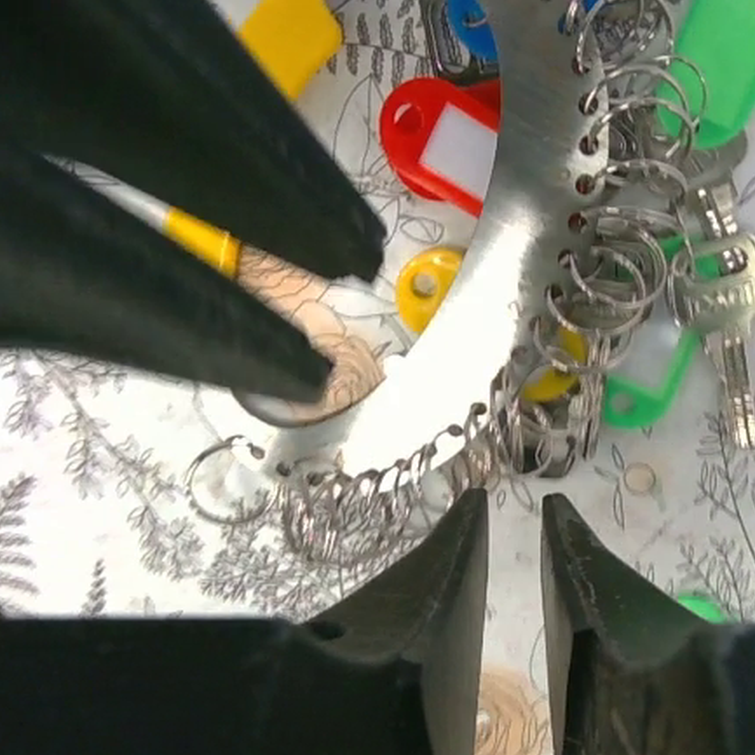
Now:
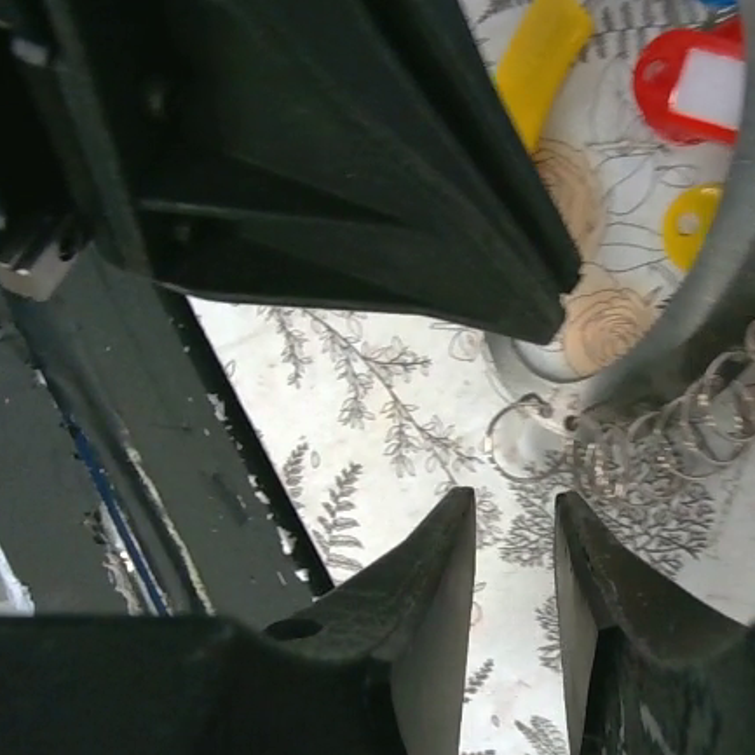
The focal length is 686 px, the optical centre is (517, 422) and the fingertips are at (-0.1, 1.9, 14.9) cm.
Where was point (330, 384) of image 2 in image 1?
out of view
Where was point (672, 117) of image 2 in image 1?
[419, 170]
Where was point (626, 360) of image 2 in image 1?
[349, 411]
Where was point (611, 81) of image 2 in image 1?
[359, 103]
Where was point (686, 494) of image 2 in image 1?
[395, 546]
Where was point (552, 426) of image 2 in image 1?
[264, 468]
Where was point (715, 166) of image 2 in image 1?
[459, 230]
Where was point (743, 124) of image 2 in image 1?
[489, 198]
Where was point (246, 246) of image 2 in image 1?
out of view
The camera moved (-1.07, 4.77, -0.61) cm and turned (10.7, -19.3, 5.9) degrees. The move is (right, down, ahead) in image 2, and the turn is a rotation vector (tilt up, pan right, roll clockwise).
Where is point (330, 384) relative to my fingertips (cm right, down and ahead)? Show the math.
Match in image 1: out of view, so can't triangulate
Depth by eye: about 21.1 cm
Right of the camera = (x - centre x) * depth / focal length = (330 - 517) * 21.1 / 686 = -5.8 cm
Down from the camera = (y - centre y) * depth / focal length = (384 - 422) * 21.1 / 686 = -1.2 cm
From the fingertips = (right, down, depth) - fingertips = (-5.8, -1.2, 21.1) - (-0.1, 1.9, 14.9) = (-5.7, -3.1, 6.2) cm
Is that point where the fingertips would close? no
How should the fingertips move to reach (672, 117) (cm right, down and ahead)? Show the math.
Match in image 1: (419, 170)
Lens distortion: small
Corrected for the turn = (419, 170) rotated by (-10.7, 19.3, -5.9) degrees = (634, 307)
Disparity in y = 307 - 117 = 190 px
Pixels from centre = 307 - 422 = -115 px
Depth = (focal length * move down - pixels from centre * move ahead) / disparity = (686 * 4.77 - (-115) * (-0.61)) / 190 = (3272.22 - 70.15) / 190 = 3202.07 / 190 = 16.9 cm
Right of the camera = (x - centre x) * depth / focal length = (672 - 517) * 16.9 / 686 = 3.8 cm
Down from the camera = (y - centre y) * depth / focal length = (117 - 422) * 16.9 / 686 = -7.5 cm
From the fingertips = (right, down, depth) - fingertips = (3.8, -7.5, 16.9) - (-0.1, 1.9, 14.9) = (3.9, -9.4, 2.0) cm
Is that point where the fingertips would close? no
